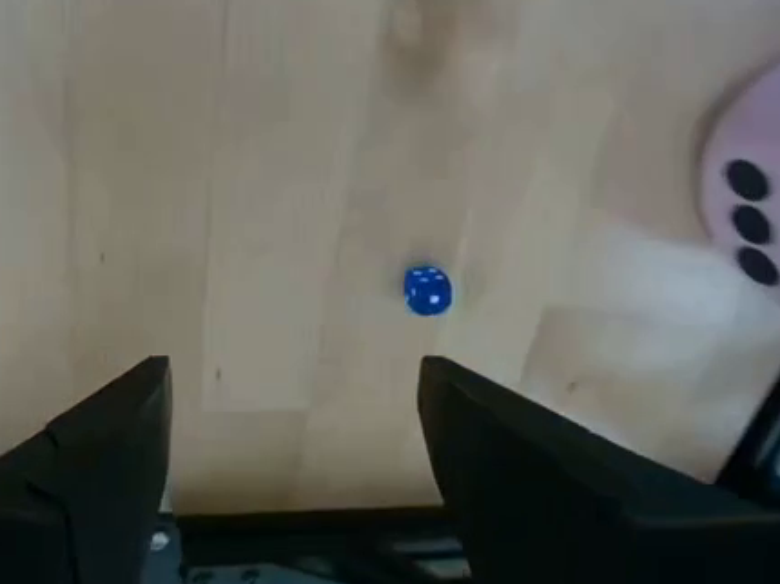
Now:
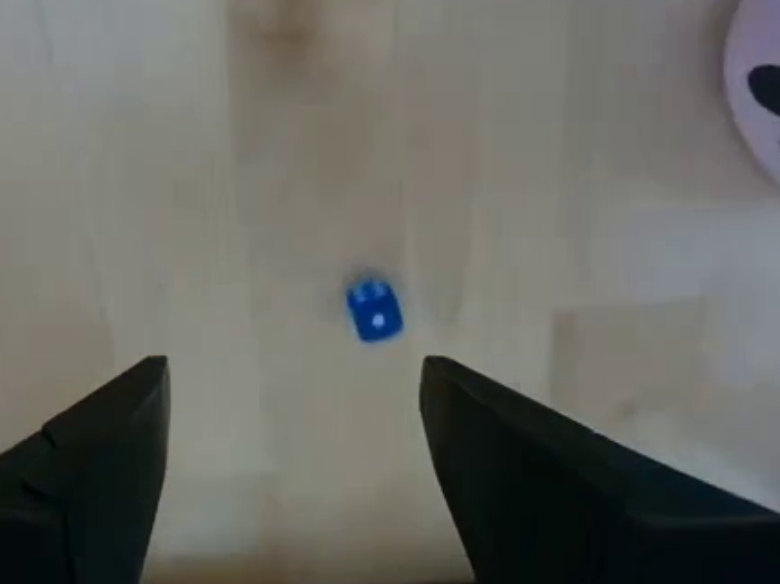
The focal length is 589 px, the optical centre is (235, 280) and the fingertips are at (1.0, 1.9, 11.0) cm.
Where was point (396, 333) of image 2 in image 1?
[444, 309]
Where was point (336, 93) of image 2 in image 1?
[446, 113]
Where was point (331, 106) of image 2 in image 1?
[439, 123]
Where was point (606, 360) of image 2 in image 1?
[570, 346]
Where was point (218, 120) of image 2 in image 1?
[350, 117]
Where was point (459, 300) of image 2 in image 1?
[483, 287]
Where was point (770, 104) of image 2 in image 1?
[736, 187]
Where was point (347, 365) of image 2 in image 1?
[394, 330]
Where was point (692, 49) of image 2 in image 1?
[690, 133]
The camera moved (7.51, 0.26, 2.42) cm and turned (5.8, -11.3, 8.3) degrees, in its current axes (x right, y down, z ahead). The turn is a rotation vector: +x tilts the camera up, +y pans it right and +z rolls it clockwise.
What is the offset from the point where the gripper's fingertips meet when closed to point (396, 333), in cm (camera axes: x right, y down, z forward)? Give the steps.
In image 1: (444, 309)
Lens distortion: small
Corrected for the turn = (444, 309) rotated by (-5.8, 11.3, -8.3) degrees = (596, 332)
Shift in x = 596 − 396 = 200 px
Pixels from centre = 596 − 235 = 361 px
Depth = (focal length × move right − pixels from centre × move ahead) / shift = (589 × 7.51 − 361 × 2.42) / 200 = (4423.39 − 873.62) / 200 = 3549.77 / 200 = 17.7 cm
Right of the camera = (x − centre x) × depth / focal length = (396 − 235) × 17.7 / 589 = 4.8 cm
Down from the camera = (y − centre y) × depth / focal length = (333 − 280) × 17.7 / 589 = 1.6 cm
Offset = (right, down, depth) − fingertips = (4.8, 1.6, 17.7) − (1.0, 1.9, 11.0) = (3.8, -0.3, 6.7) cm
Between the fingers? no
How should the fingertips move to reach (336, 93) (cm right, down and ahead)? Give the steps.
In image 1: (446, 113)
Lens distortion: small
Corrected for the turn = (446, 113) rotated by (-5.8, 11.3, -8.3) degrees = (556, 125)
Shift in x = 556 − 336 = 220 px
Pixels from centre = 556 − 235 = 321 px
Depth = (focal length × move right − pixels from centre × move ahead) / shift = (589 × 7.51 − 321 × 2.42) / 220 = (4423.39 − 776.82) / 220 = 3646.57 / 220 = 16.6 cm
Right of the camera = (x − centre x) × depth / focal length = (336 − 235) × 16.6 / 589 = 2.8 cm
Down from the camera = (y − centre y) × depth / focal length = (93 − 280) × 16.6 / 589 = -5.3 cm
Offset = (right, down, depth) − fingertips = (2.8, -5.3, 16.6) − (1.0, 1.9, 11.0) = (1.8, -7.2, 5.6) cm
Between the fingers? no
